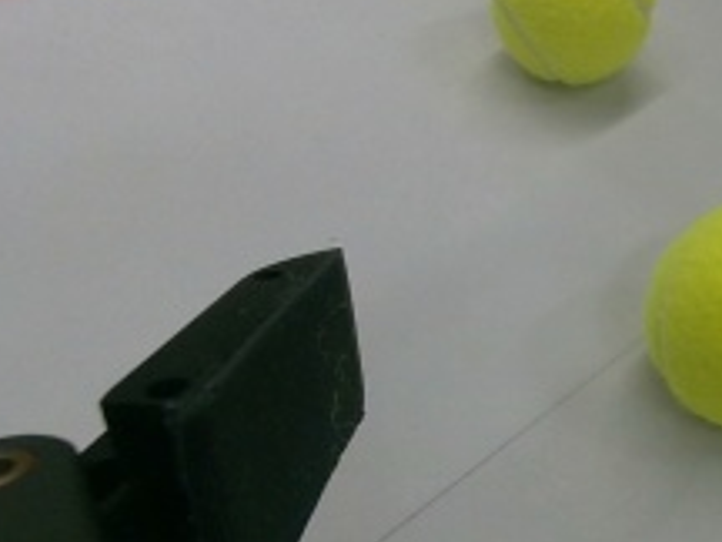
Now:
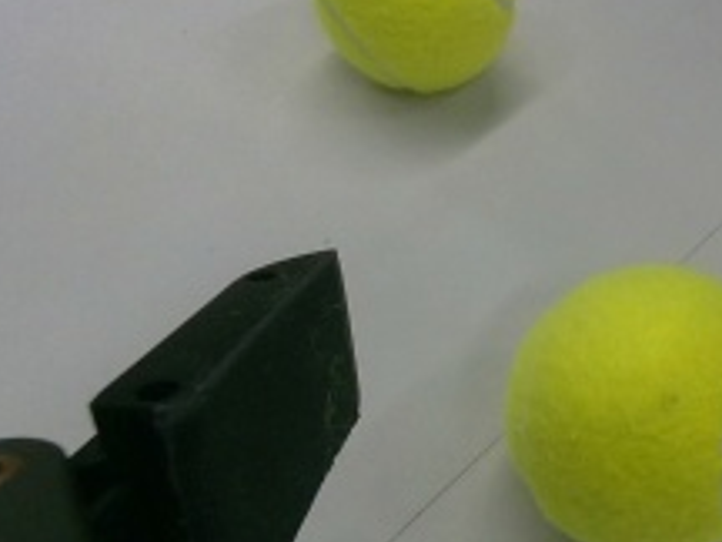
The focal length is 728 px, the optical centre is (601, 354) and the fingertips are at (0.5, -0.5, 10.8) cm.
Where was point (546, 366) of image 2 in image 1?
[687, 261]
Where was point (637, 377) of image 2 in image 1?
out of view
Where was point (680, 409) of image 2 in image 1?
out of view
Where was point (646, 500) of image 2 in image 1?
out of view
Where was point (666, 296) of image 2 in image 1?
out of view
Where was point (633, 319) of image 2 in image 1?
out of view
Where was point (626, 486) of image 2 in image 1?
out of view
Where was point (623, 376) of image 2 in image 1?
out of view
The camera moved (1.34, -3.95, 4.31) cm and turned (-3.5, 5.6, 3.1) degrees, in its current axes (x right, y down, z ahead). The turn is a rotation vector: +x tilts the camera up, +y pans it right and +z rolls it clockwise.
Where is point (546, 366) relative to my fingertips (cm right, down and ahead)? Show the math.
Match in image 1: (687, 261)
Lens distortion: small
Corrected for the turn = (687, 261) rotated by (3.5, -5.6, -3.1) degrees = (610, 214)
Disparity in y = 214 − 366 = -152 px
Pixels from centre = 214 − 354 = -140 px
Depth = (focal length × move down − pixels from centre × move ahead) ÷ disparity = (728 × (-3.95) − (-140) × 4.31) ÷ (-152) = (-2875.6 − (-603.4)) ÷ (-152) = -2272.2 ÷ (-152) = 14.9 cm
Right of the camera = (x − centre x) × depth ÷ focal length = (546 − 601) × 14.9 ÷ 728 = -1.1 cm
Down from the camera = (y − centre y) × depth ÷ focal length = (366 − 354) × 14.9 ÷ 728 = 0.2 cm
Offset = (right, down, depth) − fingertips = (-1.1, 0.2, 14.9) − (0.5, -0.5, 10.8) = (-1.6, 0.7, 4.1) cm
Would closing now pinch that exact spot? no
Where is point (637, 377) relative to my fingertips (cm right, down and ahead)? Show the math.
Match in image 1: out of view, so can't triangulate
Depth ≈ 13.9 cm
Right of the camera = (x − centre x) × depth ÷ focal length = (637 − 601) × 13.9 ÷ 728 = 0.7 cm
Down from the camera = (y − centre y) × depth ÷ focal length = (377 − 354) × 13.9 ÷ 728 = 0.4 cm
Offset = (right, down, depth) − fingertips = (0.7, 0.4, 13.9) − (0.5, -0.5, 10.8) = (0.2, 0.9, 3.1) cm
Would closing now pinch that exact spot? no
